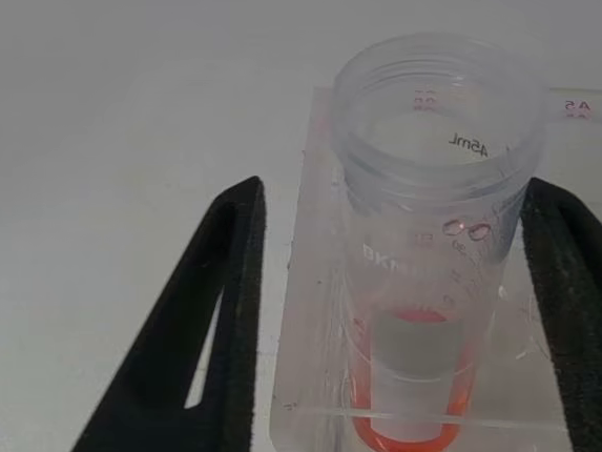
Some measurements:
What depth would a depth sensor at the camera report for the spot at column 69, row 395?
8.1 inches
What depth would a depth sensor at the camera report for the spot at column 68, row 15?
11.3 inches
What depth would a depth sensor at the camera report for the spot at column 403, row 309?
4.8 inches
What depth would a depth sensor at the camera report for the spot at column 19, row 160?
9.9 inches
